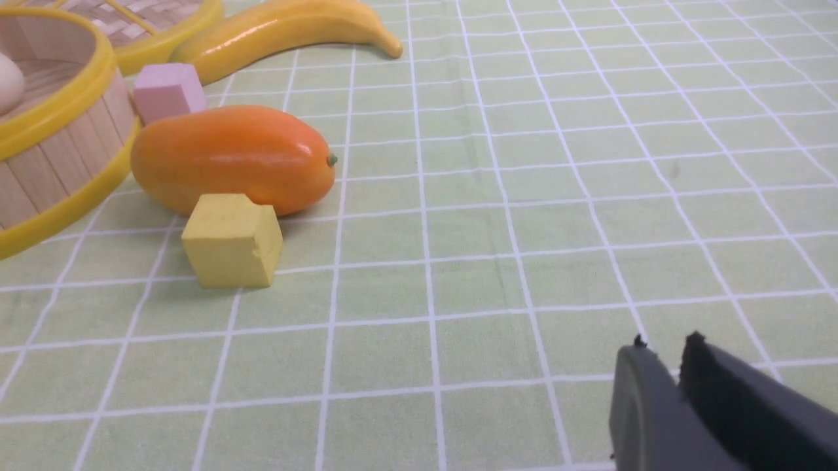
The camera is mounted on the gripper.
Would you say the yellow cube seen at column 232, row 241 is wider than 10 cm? No.
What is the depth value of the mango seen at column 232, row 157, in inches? About 12.5 in.
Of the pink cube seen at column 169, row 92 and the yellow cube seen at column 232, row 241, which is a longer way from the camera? The pink cube.
